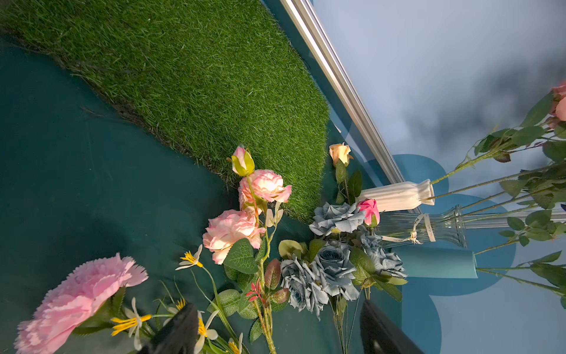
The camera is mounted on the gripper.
Input: The frilly pale pink carnation at (71,303): lateral and vertical shift needed to align the TCP (millimeters)? Format: JSON Count right and down as positive.
Output: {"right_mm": -135, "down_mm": 30}
Input: Fingertips to the pink rosebud at (370,204): how far (millimeters)? Format: JSON
Output: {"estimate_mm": 362}
Input: The frilly pale pink carnation at (71,303) — depth (millimeters)? Format: JSON
Output: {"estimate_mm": 128}
